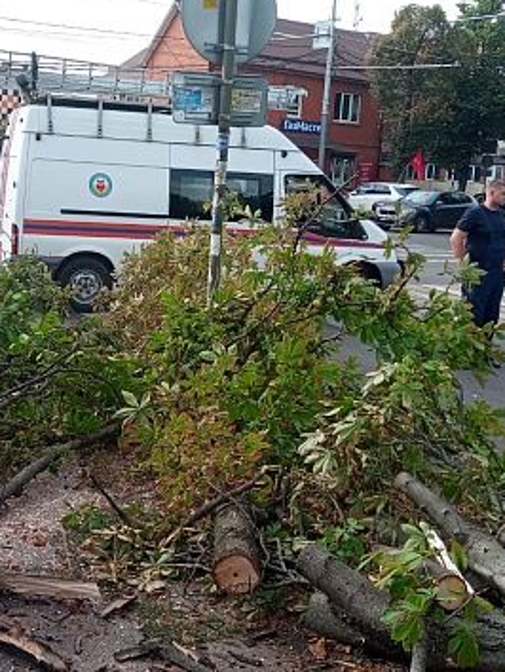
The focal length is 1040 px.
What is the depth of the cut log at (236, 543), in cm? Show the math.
Edges: (233, 502), (237, 595)
Physical size ~ 39.3 cm
Apparent size = sqrt((237 - 233)**2 + (595 - 502)**2) = 93 px
Distance from the camera = focal length * physical size / apparent size = 1040 * 39.3 / 93 = 439.5 cm
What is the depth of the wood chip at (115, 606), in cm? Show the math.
Edges: (98, 614), (135, 597)
Physical size ~ 17.5 cm
Apparent size = sqrt((135 - 98)**2 + (614 - 597)**2) = 41 px
Distance from the camera = focal length * physical size / apparent size = 1040 * 17.5 / 41 = 443.9 cm
